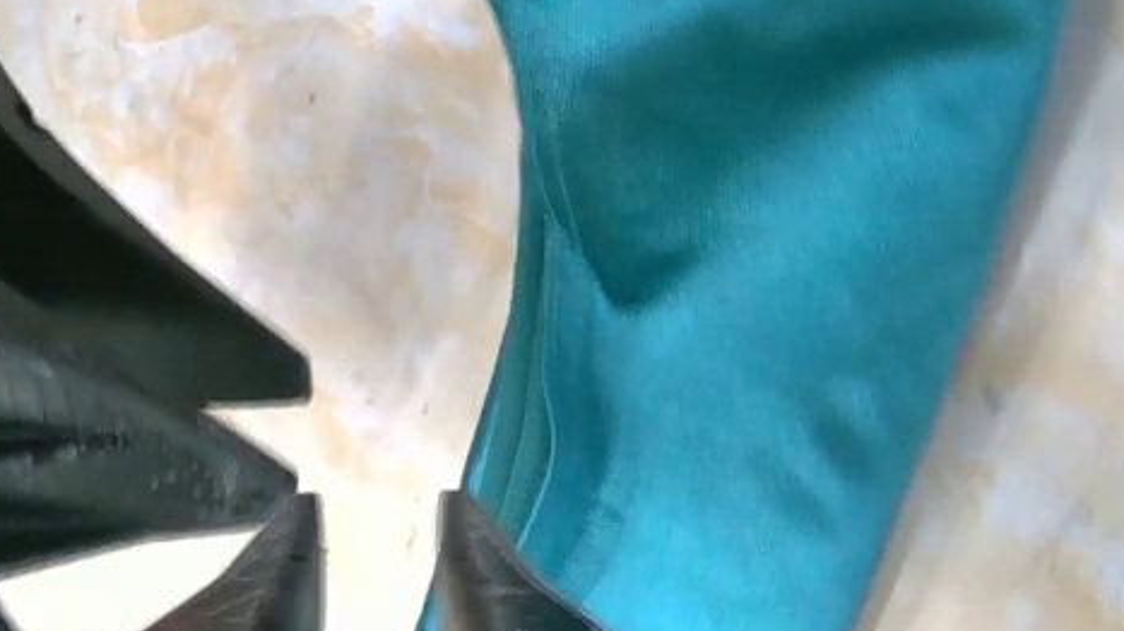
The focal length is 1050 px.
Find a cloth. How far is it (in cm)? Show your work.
Position in the image: (781, 39)
Edge pixels: (521, 189), (967, 317)
Size in the image = sqrt((967 - 521)^2 + (317 - 189)^2) = 464 px
Physical size ≈ 8.1 cm
Depth = focal length * physical size / size in the image = 1050 * 8.1 / 464 = 18.3 cm
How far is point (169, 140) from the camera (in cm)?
30.5
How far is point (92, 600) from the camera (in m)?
0.360
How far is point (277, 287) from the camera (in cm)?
28.1
